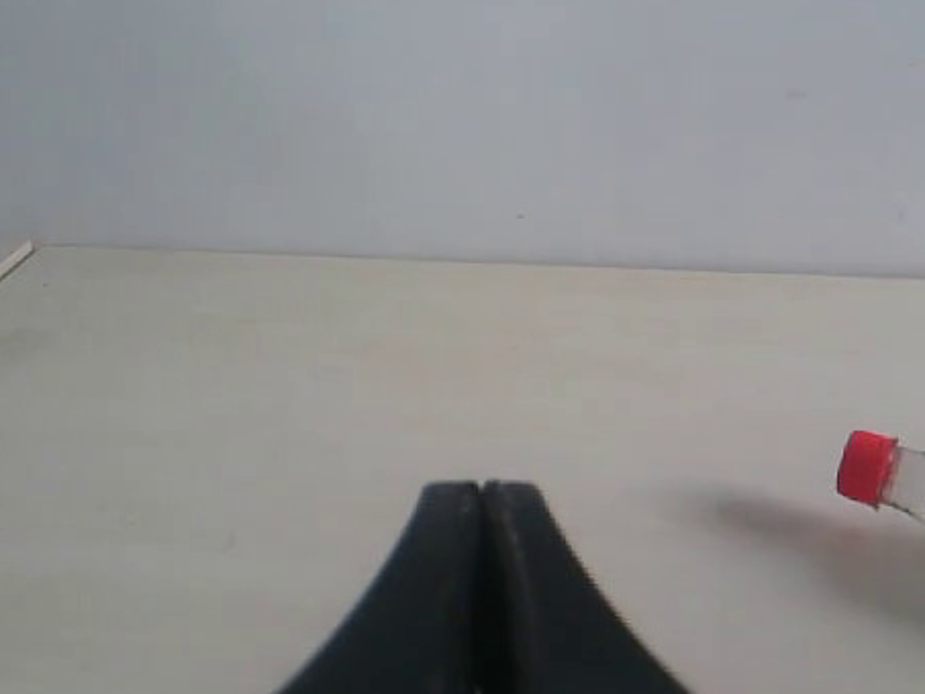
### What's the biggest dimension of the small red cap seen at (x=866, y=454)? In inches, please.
1.1

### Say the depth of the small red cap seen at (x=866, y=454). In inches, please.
15.7

